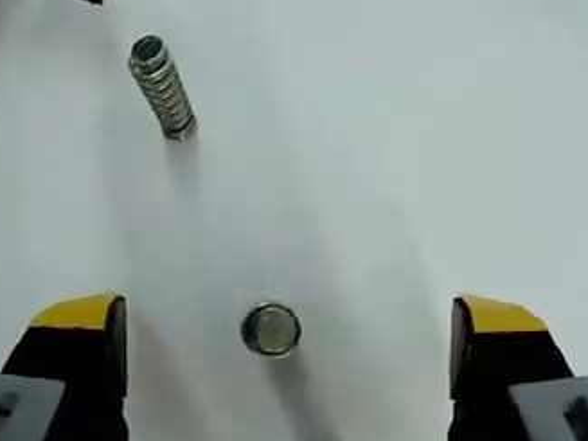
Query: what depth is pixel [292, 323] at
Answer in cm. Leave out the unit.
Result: 14.8
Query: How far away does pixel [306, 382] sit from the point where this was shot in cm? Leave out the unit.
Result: 14.4
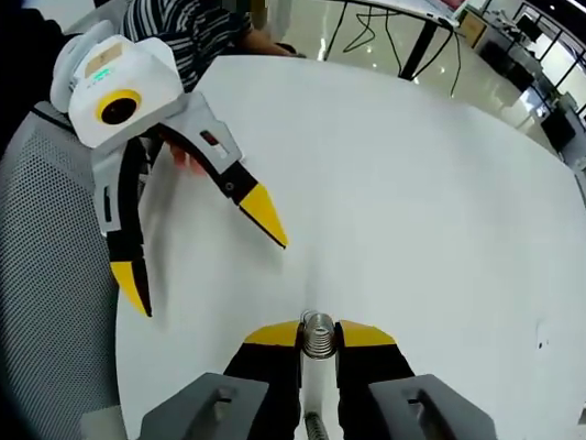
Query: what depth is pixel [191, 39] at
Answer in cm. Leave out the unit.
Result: 32.8
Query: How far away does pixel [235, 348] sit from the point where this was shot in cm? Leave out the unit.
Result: 17.8
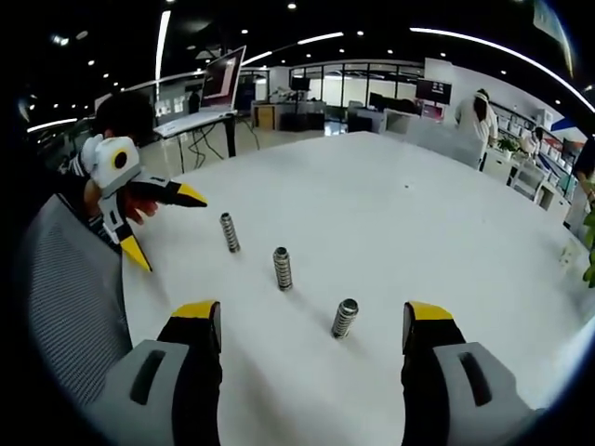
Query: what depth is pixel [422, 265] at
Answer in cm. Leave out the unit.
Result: 23.7
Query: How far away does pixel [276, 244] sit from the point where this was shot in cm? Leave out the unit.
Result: 27.6
